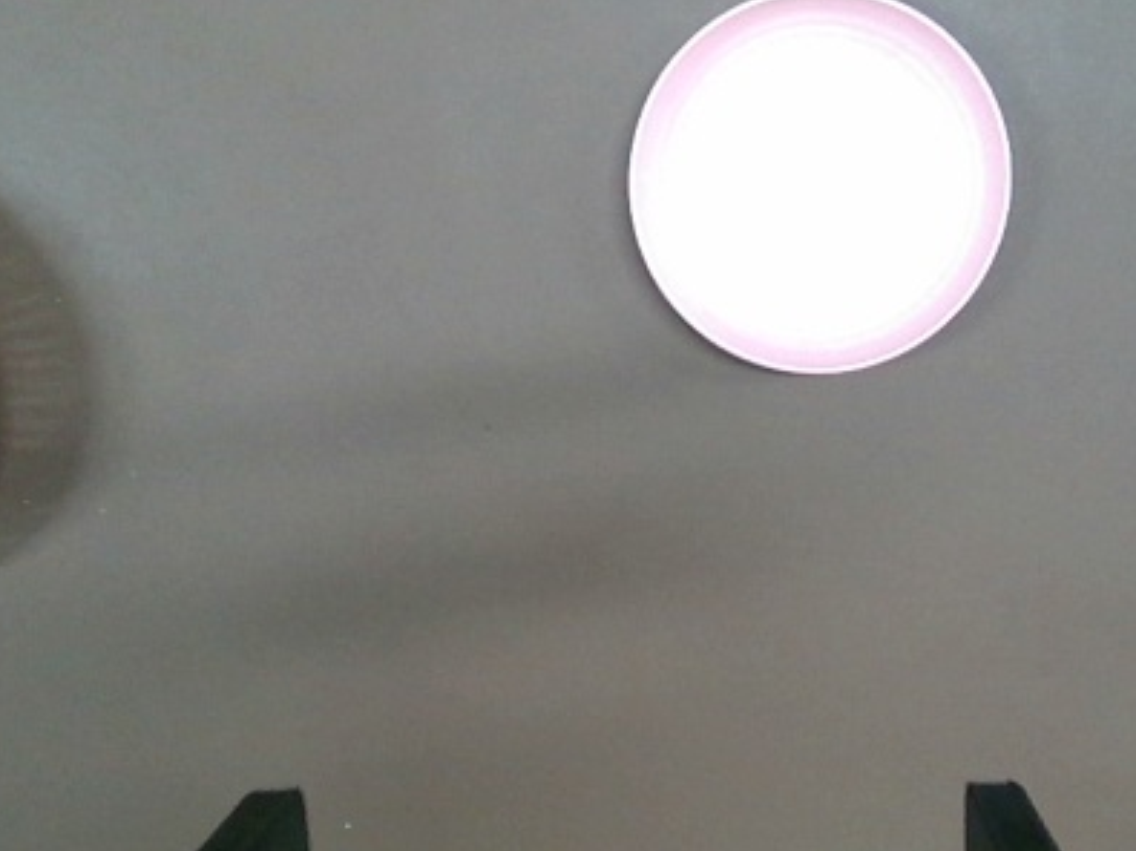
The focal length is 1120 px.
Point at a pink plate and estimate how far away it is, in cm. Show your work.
Pixel: (823, 148)
Edge pixels: (631, 179), (1010, 179)
Apparent size = 1010 - 631 = 379 px
True size: about 19.7 cm
Distance from the camera = focal length * true size / apparent size = 1120 * 19.7 / 379 = 58.2 cm
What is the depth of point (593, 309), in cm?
61.1
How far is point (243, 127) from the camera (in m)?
0.598
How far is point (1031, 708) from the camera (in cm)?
64.7
